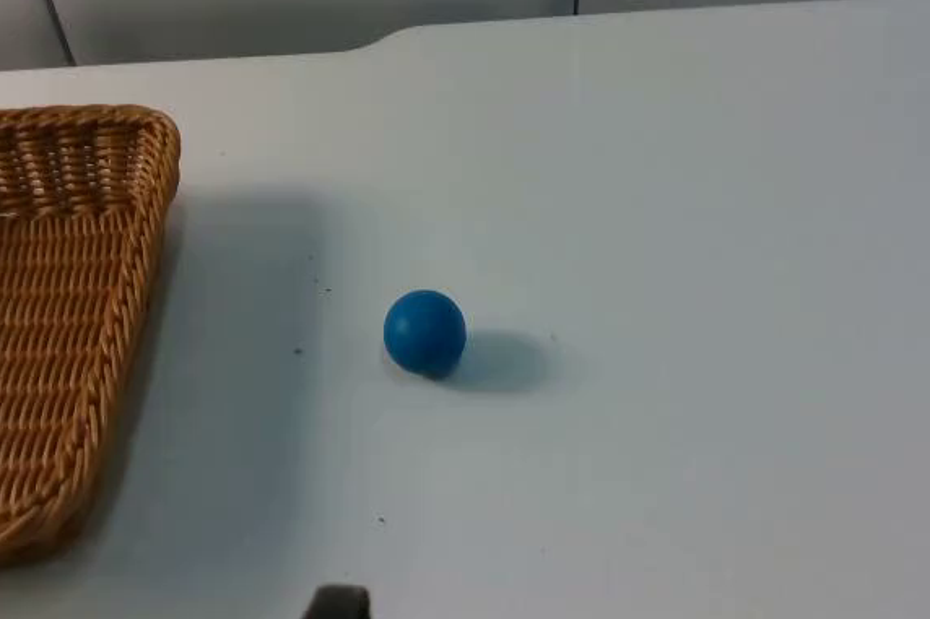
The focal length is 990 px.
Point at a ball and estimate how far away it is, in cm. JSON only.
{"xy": [425, 333], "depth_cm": 46.5}
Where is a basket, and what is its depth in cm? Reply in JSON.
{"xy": [4, 322], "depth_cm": 52.8}
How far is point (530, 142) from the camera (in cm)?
61.2
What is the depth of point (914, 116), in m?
0.597
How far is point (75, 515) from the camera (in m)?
0.442
